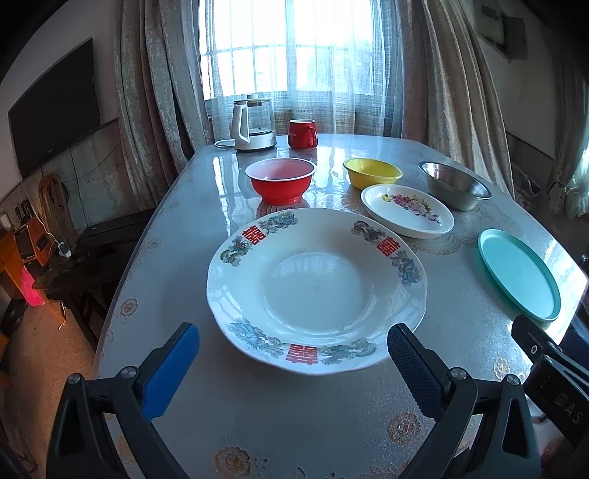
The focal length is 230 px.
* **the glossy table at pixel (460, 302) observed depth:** 20 cm
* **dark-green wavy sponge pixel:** Can't see any dark-green wavy sponge
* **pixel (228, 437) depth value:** 12 cm
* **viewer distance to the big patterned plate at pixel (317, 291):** 22 cm
